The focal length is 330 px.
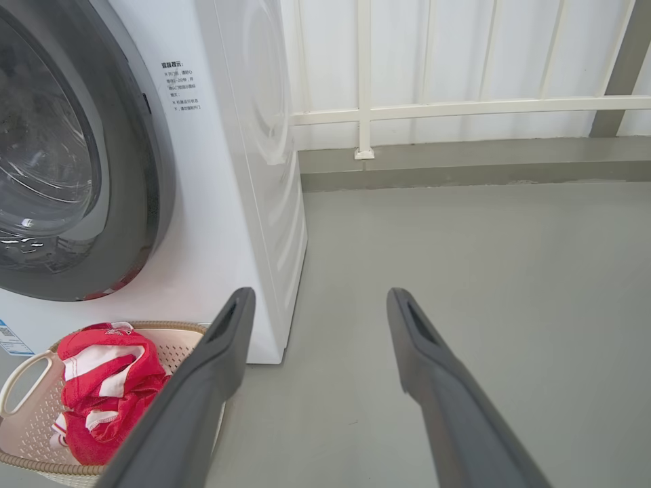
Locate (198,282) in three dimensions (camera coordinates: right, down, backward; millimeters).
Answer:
(-196, 60, -496)

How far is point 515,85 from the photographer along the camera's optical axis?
48.89 inches

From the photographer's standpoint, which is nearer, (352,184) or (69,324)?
(69,324)

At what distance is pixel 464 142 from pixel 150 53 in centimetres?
133.5

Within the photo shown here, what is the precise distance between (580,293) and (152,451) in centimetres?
89.7

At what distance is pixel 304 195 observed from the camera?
4.261 ft

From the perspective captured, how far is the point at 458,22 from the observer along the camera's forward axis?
1.159 metres

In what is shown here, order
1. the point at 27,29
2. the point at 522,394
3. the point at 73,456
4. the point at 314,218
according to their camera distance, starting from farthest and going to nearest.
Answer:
the point at 314,218, the point at 522,394, the point at 73,456, the point at 27,29

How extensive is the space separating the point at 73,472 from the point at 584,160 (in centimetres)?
153.2

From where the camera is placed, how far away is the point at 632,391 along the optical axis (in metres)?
0.526

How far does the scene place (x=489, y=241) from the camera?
93.8cm

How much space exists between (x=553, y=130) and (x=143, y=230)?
1.549m

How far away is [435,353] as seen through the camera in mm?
79

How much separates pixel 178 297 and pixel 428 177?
39.01 inches

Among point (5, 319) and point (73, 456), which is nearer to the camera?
point (73, 456)

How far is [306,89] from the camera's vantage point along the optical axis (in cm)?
128.2

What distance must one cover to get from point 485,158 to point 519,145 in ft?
0.691

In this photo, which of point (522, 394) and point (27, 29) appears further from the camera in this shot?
point (522, 394)

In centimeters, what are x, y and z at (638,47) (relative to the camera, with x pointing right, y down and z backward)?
(103.8, -65.6, -113.9)

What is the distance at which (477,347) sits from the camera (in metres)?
0.630

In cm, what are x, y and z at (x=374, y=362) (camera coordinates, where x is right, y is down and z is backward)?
(9.2, 22.6, -61.6)

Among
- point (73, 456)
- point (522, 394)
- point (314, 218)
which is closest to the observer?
point (73, 456)

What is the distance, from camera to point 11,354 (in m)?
0.651
